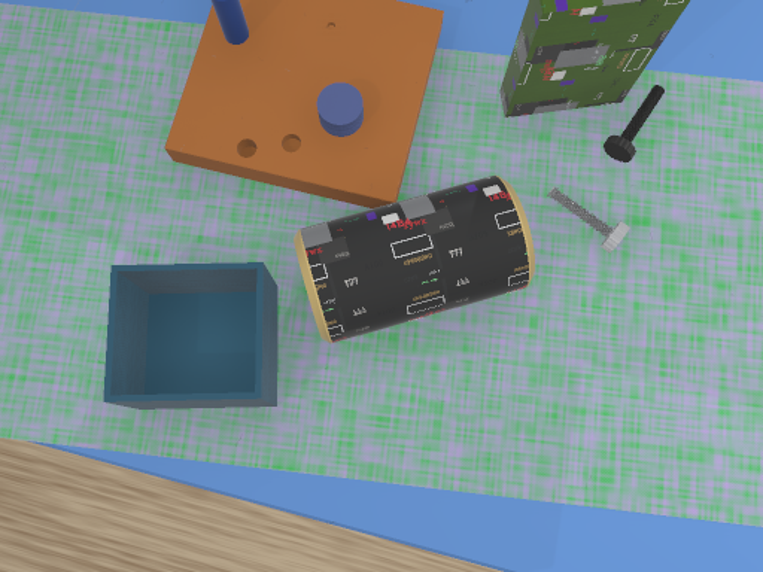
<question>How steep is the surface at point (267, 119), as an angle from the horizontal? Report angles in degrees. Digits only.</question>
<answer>0</answer>
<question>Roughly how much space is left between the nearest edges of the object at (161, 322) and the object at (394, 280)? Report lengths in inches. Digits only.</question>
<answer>0.7</answer>
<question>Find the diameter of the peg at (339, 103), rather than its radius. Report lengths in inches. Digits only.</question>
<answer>1.1</answer>
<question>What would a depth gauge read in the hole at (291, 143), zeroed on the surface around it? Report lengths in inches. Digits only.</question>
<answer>0.3</answer>
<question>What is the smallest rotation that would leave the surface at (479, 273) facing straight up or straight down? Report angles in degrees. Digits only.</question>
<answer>45</answer>
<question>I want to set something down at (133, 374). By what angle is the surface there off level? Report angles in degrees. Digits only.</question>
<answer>90</answer>
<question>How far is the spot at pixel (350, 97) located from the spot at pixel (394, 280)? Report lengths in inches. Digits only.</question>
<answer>4.7</answer>
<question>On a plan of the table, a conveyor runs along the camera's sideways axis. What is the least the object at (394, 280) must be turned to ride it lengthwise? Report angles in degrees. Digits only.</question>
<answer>16</answer>
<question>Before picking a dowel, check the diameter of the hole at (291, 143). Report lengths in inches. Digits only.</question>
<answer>0.5</answer>
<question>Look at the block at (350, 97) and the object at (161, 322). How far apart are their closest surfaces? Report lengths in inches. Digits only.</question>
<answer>2.4</answer>
